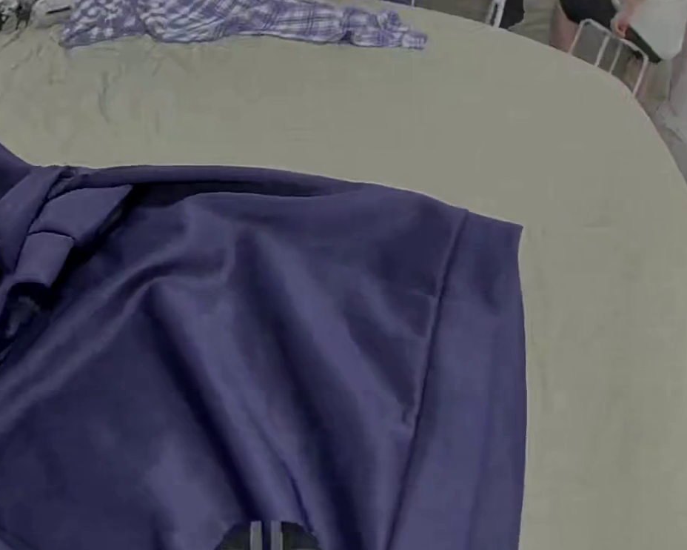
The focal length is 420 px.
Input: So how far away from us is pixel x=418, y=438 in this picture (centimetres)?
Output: 23.7 centimetres
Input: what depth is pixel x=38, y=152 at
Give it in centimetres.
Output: 39.7 centimetres
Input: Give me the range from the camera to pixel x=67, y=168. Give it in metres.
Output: 0.315 metres
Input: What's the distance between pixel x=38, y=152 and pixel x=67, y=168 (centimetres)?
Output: 14.7 centimetres
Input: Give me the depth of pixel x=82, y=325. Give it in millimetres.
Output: 252 millimetres
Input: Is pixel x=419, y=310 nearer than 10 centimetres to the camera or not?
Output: no
